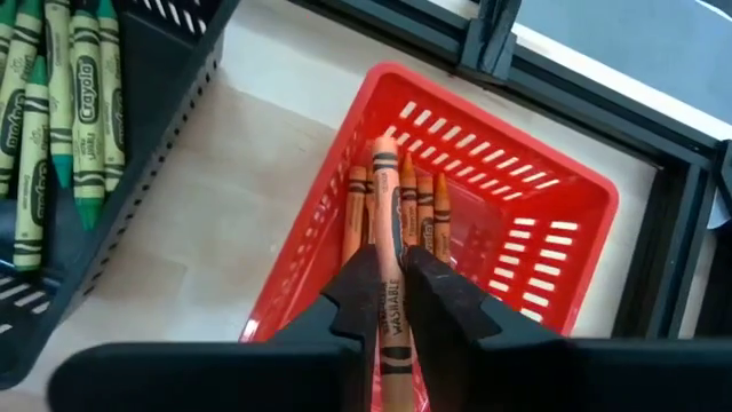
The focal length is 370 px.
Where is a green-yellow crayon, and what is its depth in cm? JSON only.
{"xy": [34, 147], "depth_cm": 15.8}
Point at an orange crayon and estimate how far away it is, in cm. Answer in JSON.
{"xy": [395, 335], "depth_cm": 9.1}
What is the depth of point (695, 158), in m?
0.205
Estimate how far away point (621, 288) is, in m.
0.213
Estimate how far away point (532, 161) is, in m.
0.157
